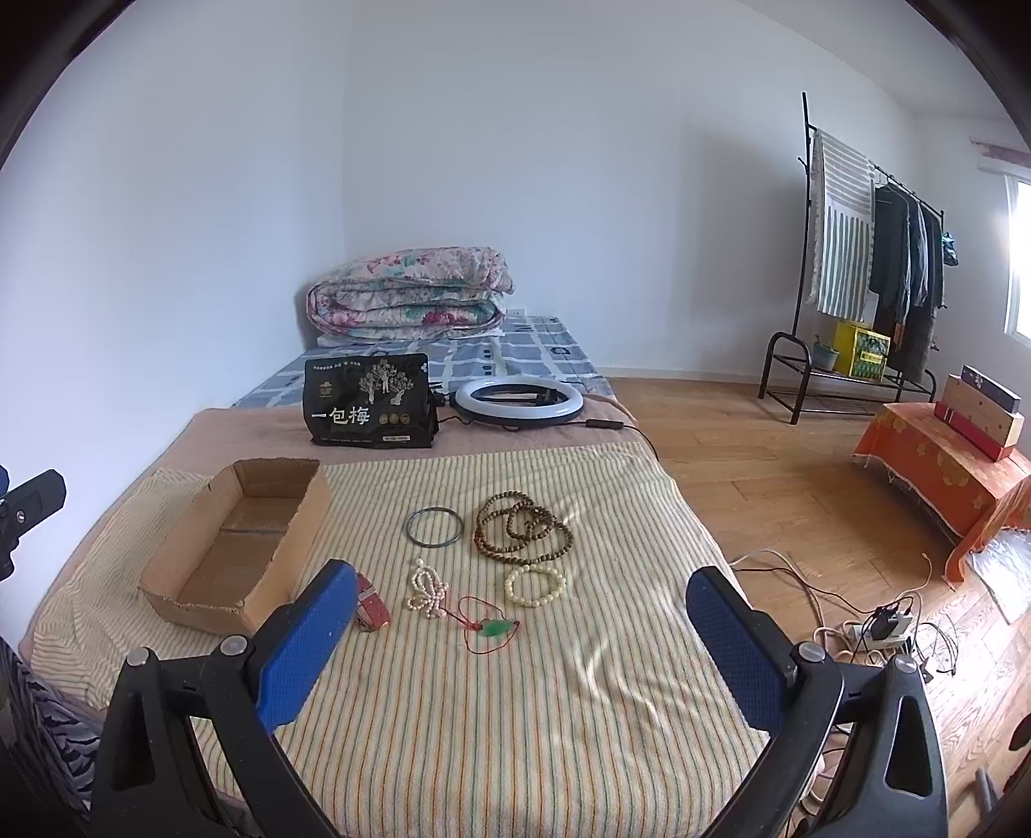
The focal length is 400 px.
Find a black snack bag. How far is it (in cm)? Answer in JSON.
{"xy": [359, 399], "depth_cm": 63.2}
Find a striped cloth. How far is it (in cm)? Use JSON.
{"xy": [603, 722], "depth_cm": 25.9}
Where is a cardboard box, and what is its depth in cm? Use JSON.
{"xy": [227, 563], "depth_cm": 37.4}
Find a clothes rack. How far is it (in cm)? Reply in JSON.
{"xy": [799, 365], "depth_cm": 156.3}
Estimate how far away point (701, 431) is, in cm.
146.9
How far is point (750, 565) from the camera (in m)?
0.825
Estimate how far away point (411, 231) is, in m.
1.595
